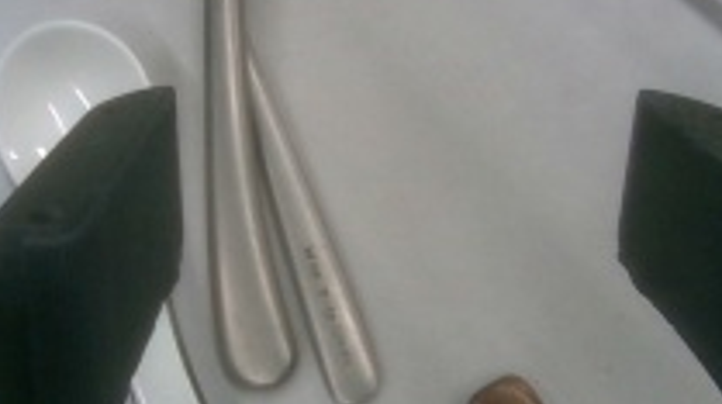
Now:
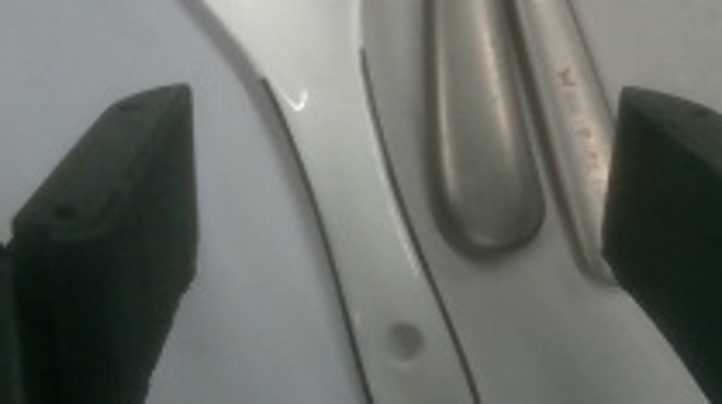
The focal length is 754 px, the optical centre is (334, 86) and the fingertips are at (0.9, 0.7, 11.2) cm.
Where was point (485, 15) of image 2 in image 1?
[250, 208]
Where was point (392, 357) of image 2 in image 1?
out of view
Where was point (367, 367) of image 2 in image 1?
out of view
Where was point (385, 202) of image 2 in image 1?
[174, 360]
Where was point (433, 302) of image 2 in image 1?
out of view
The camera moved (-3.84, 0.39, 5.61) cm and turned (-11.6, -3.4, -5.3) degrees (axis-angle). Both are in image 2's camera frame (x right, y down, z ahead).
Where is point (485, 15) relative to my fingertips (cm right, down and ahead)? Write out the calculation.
Match in image 1: (250, 208)
Lens distortion: small
Corrected for the turn = (250, 208) rotated by (11.6, 3.4, 5.3) degrees = (292, 48)
Parallax in x = 292 − 485 = -193 px
Pixels from centre = 292 − 334 = -42 px
Depth = (focal length × move right − pixels from centre × move ahead) / parallax = (754 × (-3.84) − (-42) × 5.61) / (-193) = (-2895.36 − (-235.62)) / (-193) = -2659.74 / (-193) = 13.8 cm
Right of the camera = (x − centre x) × depth / focal length = (485 − 334) × 13.8 / 754 = 2.8 cm
Down from the camera = (y − centre y) × depth / focal length = (15 − 86) × 13.8 / 754 = -1.3 cm
Offset = (right, down, depth) − fingertips = (2.8, -1.3, 13.8) − (0.9, 0.7, 11.2) = (1.9, -2.0, 2.6) cm
Would the fingertips close on that exact spot? no
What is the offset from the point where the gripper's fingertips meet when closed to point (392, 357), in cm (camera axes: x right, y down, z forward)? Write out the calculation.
Match in image 1: out of view, so can't triangulate
Estimated depth ≈ 12.2 cm
Right of the camera = (x − centre x) × depth / focal length = (392 − 334) × 12.2 / 754 = 0.9 cm
Down from the camera = (y − centre y) × depth / focal length = (357 − 86) × 12.2 / 754 = 4.4 cm
Offset = (right, down, depth) − fingertips = (0.9, 4.4, 12.2) − (0.9, 0.7, 11.2) = (0.0, 3.7, 1.0) cm
Would the fingertips close on that exact spot? no
